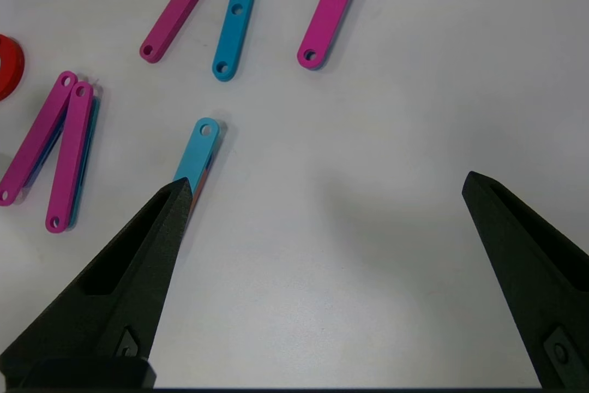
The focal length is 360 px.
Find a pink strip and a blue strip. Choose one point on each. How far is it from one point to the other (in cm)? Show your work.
Pink strip: at (15, 178), depth ~ 30.1 cm
Blue strip: at (197, 156), depth ~ 26.7 cm
Difference in the image plane ~ 16.7 cm
Depth difference = 30.1 - 26.7 = 3.4 cm
Total distance = sqrt(difference in the image plane**2 + depth difference**2) = sqrt(16.7**2 + 3.4**2) = 17.0 cm
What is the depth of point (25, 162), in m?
0.30
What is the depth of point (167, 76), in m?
0.30
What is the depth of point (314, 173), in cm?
25.8
